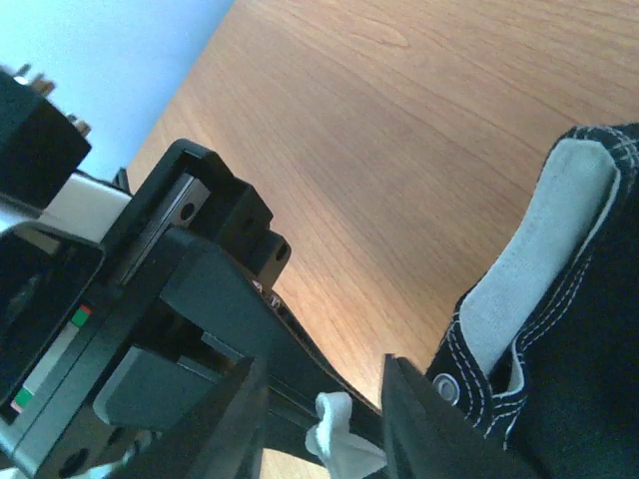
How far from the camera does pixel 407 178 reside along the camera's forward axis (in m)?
0.23

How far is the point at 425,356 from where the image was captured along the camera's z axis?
0.626 feet

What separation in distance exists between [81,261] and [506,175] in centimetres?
18.2

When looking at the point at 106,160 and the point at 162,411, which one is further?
the point at 106,160

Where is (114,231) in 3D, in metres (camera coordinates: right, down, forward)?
(-0.061, -0.002, 0.115)

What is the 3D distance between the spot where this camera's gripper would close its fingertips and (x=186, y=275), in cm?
4.4

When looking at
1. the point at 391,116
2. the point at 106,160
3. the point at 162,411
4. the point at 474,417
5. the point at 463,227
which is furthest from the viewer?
the point at 106,160

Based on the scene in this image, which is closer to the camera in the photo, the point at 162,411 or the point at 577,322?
the point at 162,411

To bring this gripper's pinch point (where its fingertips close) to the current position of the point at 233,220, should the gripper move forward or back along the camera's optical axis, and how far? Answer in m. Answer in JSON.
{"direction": "forward", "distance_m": 0.042}

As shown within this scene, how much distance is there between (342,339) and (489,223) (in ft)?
0.34

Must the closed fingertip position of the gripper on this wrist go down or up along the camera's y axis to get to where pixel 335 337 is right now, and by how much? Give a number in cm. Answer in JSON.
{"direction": "down", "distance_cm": 2.4}

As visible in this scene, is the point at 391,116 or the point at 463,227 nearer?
the point at 463,227

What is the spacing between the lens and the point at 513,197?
185 mm

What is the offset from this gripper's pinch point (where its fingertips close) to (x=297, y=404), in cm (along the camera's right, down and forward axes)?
(-0.7, 0.8, 0.3)

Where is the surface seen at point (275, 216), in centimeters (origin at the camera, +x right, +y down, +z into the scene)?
(-3.5, -1.8, 30.4)

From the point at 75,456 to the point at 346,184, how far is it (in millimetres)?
203

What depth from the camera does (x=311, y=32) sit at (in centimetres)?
34.6

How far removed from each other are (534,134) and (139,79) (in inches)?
21.02

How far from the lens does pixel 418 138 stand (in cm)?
23.3

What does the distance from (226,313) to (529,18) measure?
220mm

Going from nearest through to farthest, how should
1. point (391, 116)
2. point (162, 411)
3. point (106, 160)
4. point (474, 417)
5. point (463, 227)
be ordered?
point (162, 411), point (474, 417), point (463, 227), point (391, 116), point (106, 160)

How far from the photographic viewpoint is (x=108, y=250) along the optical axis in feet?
0.36

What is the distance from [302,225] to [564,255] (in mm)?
180

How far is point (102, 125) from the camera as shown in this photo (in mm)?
563

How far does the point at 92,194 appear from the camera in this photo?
0.13m

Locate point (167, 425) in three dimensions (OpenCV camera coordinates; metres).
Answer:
(-0.037, 0.046, 0.095)

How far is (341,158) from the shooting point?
0.894 ft
